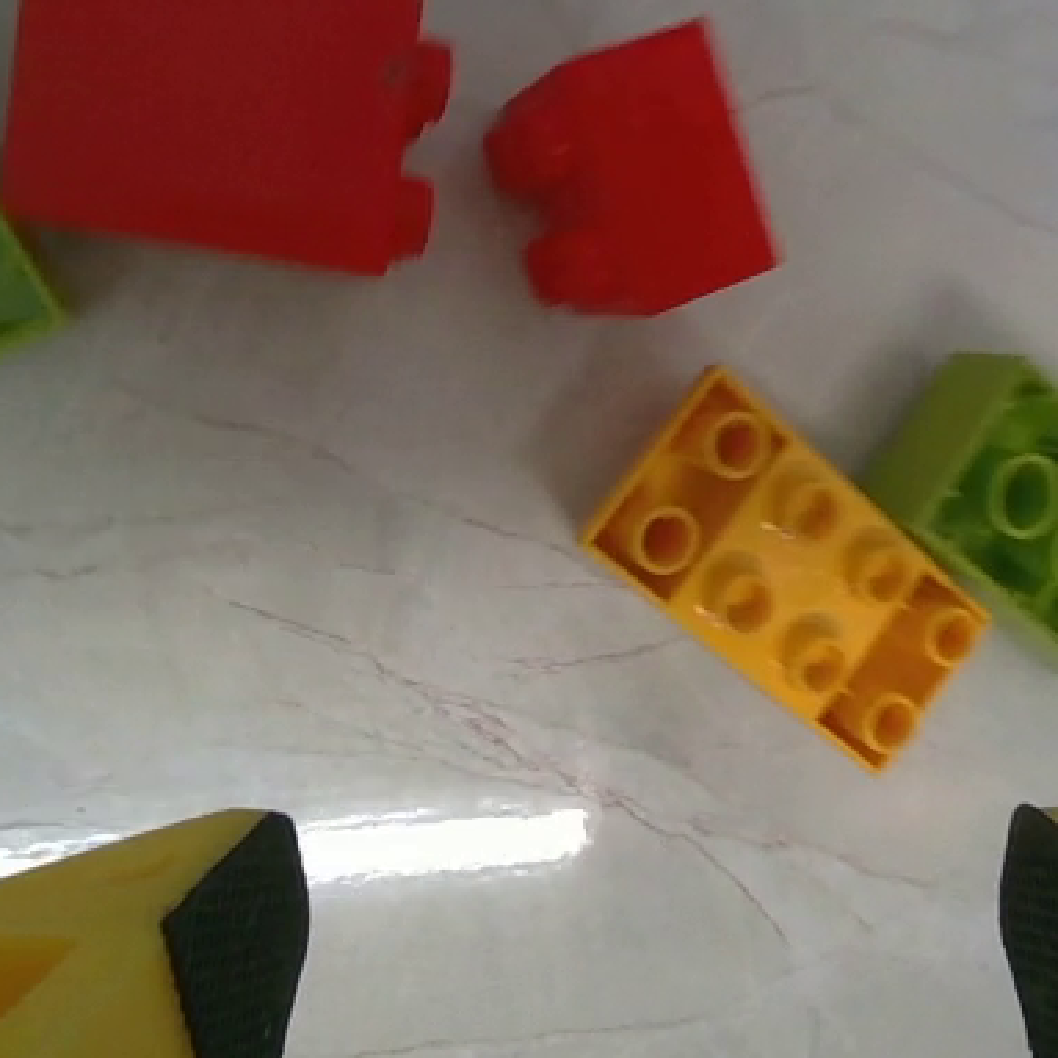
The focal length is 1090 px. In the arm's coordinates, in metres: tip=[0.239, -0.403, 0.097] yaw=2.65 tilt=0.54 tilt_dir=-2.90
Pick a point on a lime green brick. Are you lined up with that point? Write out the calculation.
Lime green brick: at (1053, 531)
Going straight down, the gripper lands at: (447, 651)
Gap right in the picture ≈ 0.091 m
Gap up in the picture ≈ 0.015 m
Picture right, in the arm's axes = (cos(yaw), sin(yaw)) = (cos(2.65), sin(2.65)) = (-0.882, 0.472)
Picture up, in the arm's axes = (-sin(yaw), cos(yaw)) = (-0.472, -0.882)
Move = gap right × picture right + gap up × picture up = 0.091 × (-0.882, 0.472) + 0.015 × (-0.472, -0.882) = (-0.087, 0.030) m
Target = tip + move = (0.239, -0.403) + (-0.087, 0.030) = (0.152, -0.373) m
Distance to move = √((-0.087)² + 0.030²) = 0.092 m
Lined up (within 0.02 m)? 0.092 ≥ 0.02, so no
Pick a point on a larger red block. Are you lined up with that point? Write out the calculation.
Larger red block: at (205, 81)
Going straight down, the gripper lands at: (447, 651)
Gap right in the picture ≈ -0.031 m
Gap up in the picture ≈ 0.072 m
Picture right, in the arm's axes = (cos(yaw), sin(yaw)) = (cos(2.65), sin(2.65)) = (-0.882, 0.472)
Picture up, in the arm's axes = (-sin(yaw), cos(yaw)) = (-0.472, -0.882)
Move = gap right × picture right + gap up × picture up = -0.031 × (-0.882, 0.472) + 0.072 × (-0.472, -0.882) = (-0.007, -0.078) m
Target = tip + move = (0.239, -0.403) + (-0.007, -0.078) = (0.232, -0.481) m
Distance to move = √((-0.007)² + (-0.078)²) = 0.078 m
Lined up (within 0.02 m)? 0.078 ≥ 0.02, so no
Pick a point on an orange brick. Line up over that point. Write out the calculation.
Orange brick: at (785, 564)
Going straight down, the gripper lands at: (447, 651)
Gap right in the picture ≈ 0.044 m
Gap up in the picture ≈ 0.012 m
Picture right, in the arm's axes = (cos(yaw), sin(yaw)) = (cos(2.65), sin(2.65)) = (-0.882, 0.472)
Picture up, in the arm's axes = (-sin(yaw), cos(yaw)) = (-0.472, -0.882)
Move = gap right × picture right + gap up × picture up = 0.044 × (-0.882, 0.472) + 0.012 × (-0.472, -0.882) = (-0.044, 0.010) m
Target = tip + move = (0.239, -0.403) + (-0.044, 0.010) = (0.195, -0.393) m
Distance to move = √((-0.044)² + 0.010²) = 0.045 m
Lined up before the move (within 0.02 m)? 0.045 ≥ 0.02, so no
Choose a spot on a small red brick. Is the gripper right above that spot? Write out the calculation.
Small red brick: at (628, 164)
Going straight down, the gripper lands at: (447, 651)
Gap right in the picture ≈ 0.015 m
Gap up in the picture ≈ 0.066 m
Picture right, in the arm's axes = (cos(yaw), sin(yaw)) = (cos(2.65), sin(2.65)) = (-0.882, 0.472)
Picture up, in the arm's axes = (-sin(yaw), cos(yaw)) = (-0.472, -0.882)
Move = gap right × picture right + gap up × picture up = 0.015 × (-0.882, 0.472) + 0.066 × (-0.472, -0.882) = (-0.044, -0.051) m
Target = tip + move = (0.239, -0.403) + (-0.044, -0.051) = (0.195, -0.454) m
Distance to move = √((-0.044)² + (-0.051)²) = 0.067 m
Lined up (within 0.02 m)? 0.067 ≥ 0.02, so no
